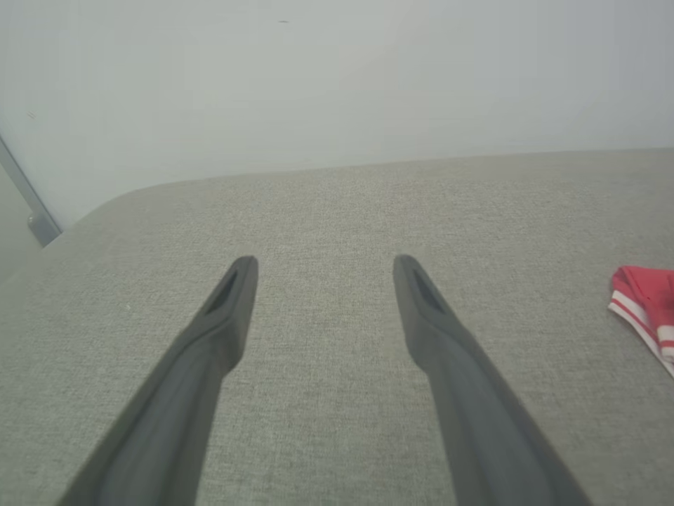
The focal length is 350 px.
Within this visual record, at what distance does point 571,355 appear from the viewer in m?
0.186

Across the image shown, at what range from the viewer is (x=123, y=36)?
1.743ft

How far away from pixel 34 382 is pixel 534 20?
698 millimetres

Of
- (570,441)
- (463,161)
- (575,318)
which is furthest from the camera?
(463,161)

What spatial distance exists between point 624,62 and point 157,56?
2.447 ft

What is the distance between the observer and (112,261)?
31.9 cm

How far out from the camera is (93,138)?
2.136 ft

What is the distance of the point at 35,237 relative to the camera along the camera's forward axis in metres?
0.753

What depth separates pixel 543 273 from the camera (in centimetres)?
23.4

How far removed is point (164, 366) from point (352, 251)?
8.50 inches

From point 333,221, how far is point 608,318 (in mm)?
215

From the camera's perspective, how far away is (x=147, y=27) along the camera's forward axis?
20.44 inches

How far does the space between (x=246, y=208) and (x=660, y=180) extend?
41.3cm

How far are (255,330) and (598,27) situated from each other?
0.635 meters

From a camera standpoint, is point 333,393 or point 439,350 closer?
point 439,350

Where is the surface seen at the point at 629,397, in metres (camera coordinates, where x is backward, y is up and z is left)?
(-0.166, -0.073, -0.147)

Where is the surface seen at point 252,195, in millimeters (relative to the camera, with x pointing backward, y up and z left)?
(-400, 67, 99)

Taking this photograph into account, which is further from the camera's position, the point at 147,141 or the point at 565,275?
the point at 147,141

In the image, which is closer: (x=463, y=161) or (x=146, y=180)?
(x=463, y=161)

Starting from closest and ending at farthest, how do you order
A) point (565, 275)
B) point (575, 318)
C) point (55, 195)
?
point (575, 318), point (565, 275), point (55, 195)

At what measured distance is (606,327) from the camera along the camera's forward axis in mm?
195

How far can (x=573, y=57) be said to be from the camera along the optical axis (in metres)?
0.500

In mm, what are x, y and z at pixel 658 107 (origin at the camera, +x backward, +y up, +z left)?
(-531, 242, -534)
